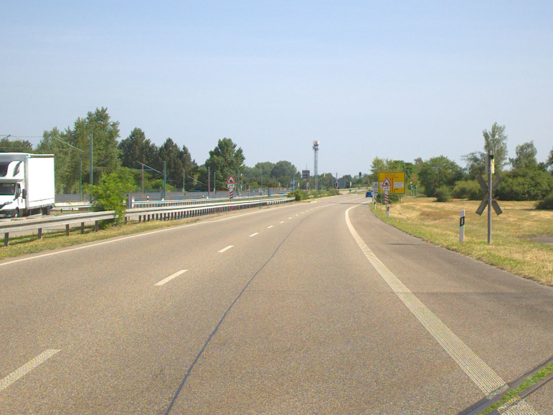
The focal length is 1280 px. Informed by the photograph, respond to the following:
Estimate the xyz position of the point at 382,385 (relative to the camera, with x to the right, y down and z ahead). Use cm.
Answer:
(78, 129, 936)

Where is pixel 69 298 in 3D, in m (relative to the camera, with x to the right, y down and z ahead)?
(-2.58, 1.13, 15.97)

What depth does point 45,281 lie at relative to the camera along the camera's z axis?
18506 mm

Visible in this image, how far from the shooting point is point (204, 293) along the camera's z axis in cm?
1675

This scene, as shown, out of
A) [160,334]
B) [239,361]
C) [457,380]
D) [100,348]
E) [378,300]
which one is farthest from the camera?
[378,300]

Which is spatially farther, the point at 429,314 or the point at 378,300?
the point at 378,300

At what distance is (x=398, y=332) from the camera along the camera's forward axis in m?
12.5

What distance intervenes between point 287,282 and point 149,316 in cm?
517

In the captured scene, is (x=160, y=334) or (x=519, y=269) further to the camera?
(x=519, y=269)

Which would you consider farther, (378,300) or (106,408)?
(378,300)

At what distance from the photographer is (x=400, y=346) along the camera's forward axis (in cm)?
1150

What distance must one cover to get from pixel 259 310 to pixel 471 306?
260 centimetres

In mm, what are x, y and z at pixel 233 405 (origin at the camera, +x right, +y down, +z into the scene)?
(-282, 1287, 8340)

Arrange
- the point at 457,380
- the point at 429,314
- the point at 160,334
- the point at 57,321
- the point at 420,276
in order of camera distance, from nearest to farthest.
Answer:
the point at 457,380 < the point at 160,334 < the point at 57,321 < the point at 429,314 < the point at 420,276

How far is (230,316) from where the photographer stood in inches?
545

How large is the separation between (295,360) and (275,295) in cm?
609

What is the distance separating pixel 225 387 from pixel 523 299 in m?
8.10

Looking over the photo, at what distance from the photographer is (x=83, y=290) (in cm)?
1725

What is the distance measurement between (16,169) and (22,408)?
193 feet

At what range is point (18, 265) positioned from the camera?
22368 mm

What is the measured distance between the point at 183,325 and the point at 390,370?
3583mm

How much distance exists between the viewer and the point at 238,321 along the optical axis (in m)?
13.4

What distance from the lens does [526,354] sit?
11.1m
